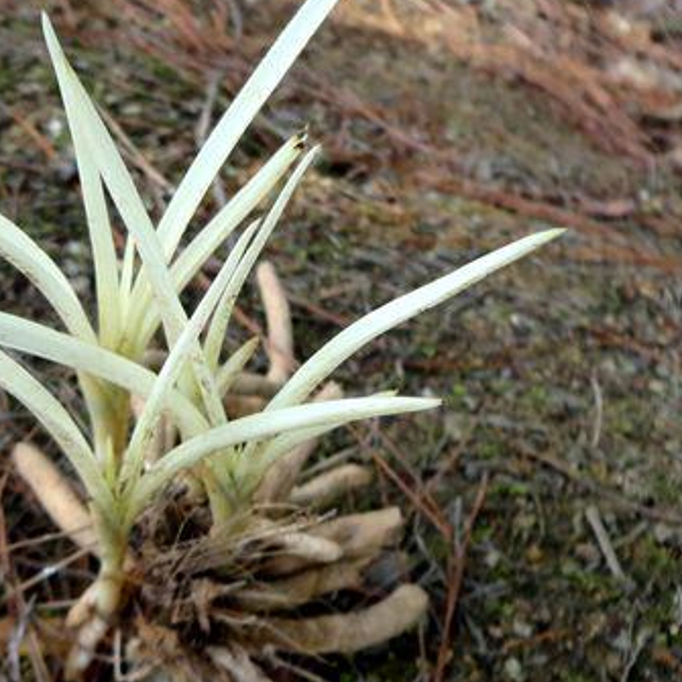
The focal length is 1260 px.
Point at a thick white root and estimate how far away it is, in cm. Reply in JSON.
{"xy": [347, 626], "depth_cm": 30.1}
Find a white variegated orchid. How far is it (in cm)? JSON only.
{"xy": [131, 279], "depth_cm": 27.4}
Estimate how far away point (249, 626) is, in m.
0.288
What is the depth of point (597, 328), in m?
0.419
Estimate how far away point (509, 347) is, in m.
0.405
